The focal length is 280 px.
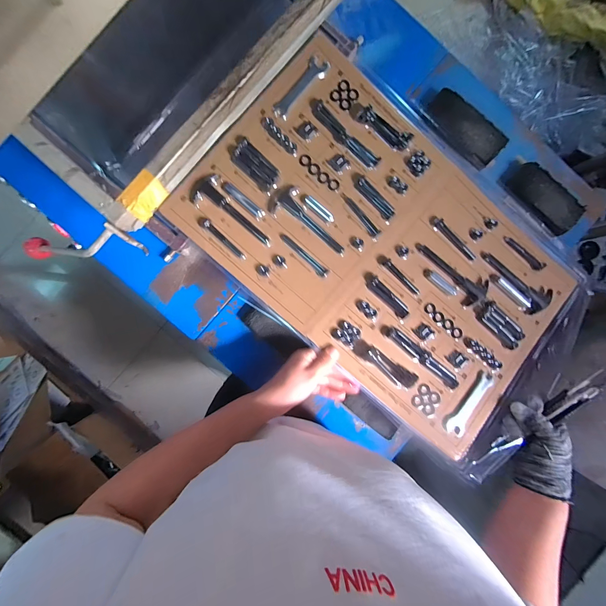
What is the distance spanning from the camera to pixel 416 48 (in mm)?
495

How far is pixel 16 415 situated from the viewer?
127.6 cm

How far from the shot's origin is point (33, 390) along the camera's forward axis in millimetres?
1282

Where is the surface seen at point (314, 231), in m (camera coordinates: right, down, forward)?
(0.019, -0.117, 0.453)

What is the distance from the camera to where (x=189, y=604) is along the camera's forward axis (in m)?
0.167

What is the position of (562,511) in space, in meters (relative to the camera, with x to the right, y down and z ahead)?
(0.381, 0.305, 0.405)

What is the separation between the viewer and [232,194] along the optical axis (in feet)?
1.451

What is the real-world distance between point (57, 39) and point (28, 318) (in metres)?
1.829

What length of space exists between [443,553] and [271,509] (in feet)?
0.501

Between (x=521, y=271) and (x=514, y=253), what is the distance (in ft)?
0.111

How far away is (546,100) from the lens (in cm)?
136.0

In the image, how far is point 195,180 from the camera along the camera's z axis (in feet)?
1.430

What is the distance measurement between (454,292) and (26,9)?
1.689ft

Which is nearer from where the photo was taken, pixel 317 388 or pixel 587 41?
pixel 317 388

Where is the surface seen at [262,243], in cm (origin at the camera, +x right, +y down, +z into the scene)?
(-6.5, -9.6, 44.4)

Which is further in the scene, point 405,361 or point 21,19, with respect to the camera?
point 405,361

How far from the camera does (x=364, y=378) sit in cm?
44.1

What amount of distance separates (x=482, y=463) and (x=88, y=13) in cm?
63.6

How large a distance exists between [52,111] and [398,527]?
72.4cm

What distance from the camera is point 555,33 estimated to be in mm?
1531

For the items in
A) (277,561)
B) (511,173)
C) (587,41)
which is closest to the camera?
(277,561)

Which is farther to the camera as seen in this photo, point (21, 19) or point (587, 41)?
point (587, 41)

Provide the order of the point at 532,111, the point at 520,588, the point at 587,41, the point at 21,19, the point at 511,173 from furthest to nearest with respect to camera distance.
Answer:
the point at 587,41, the point at 532,111, the point at 511,173, the point at 520,588, the point at 21,19
